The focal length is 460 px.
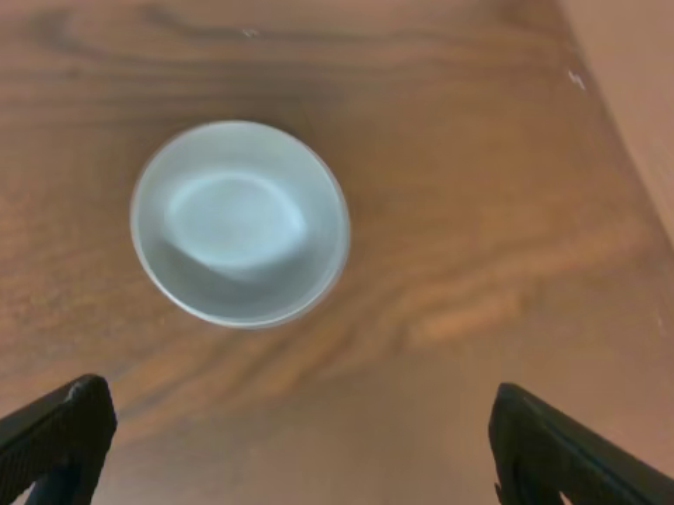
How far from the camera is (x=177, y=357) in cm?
26.4

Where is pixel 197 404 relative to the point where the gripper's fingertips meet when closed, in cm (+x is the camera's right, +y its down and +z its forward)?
(-7.3, 5.5, 16.6)

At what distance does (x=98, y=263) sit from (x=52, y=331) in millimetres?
46

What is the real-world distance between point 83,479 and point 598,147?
0.469 metres

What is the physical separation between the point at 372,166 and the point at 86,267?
20.8 cm

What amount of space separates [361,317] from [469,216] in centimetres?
12.3

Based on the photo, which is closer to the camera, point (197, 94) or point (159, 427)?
point (159, 427)

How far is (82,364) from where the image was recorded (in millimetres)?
245

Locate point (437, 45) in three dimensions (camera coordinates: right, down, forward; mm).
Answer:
(85, -178, 397)

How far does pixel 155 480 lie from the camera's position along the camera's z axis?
24.3 cm

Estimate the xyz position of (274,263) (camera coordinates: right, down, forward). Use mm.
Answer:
(-41, 7, 296)

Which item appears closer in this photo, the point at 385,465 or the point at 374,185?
the point at 385,465

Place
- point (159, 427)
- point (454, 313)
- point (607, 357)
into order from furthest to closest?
1. point (607, 357)
2. point (454, 313)
3. point (159, 427)

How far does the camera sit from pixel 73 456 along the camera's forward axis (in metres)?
0.078

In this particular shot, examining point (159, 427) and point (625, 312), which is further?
point (625, 312)

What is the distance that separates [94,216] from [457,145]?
27.5 centimetres

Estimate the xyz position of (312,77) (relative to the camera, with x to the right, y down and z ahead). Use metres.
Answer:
(-0.019, -0.134, 0.346)

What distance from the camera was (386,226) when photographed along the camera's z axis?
33.5 cm

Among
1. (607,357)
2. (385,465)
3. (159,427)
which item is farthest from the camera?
(607,357)

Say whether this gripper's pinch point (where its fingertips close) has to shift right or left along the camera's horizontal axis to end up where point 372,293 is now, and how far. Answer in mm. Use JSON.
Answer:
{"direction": "right", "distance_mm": 33}

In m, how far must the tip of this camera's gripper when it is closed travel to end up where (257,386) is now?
0.191

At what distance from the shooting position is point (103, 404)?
89 millimetres

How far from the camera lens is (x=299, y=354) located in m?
0.289

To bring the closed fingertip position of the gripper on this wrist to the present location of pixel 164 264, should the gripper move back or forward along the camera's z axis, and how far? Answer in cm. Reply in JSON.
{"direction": "forward", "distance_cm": 16.5}

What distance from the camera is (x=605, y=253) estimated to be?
1.310 ft

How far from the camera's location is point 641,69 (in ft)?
1.416

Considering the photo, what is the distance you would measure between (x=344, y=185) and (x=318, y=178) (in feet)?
0.160
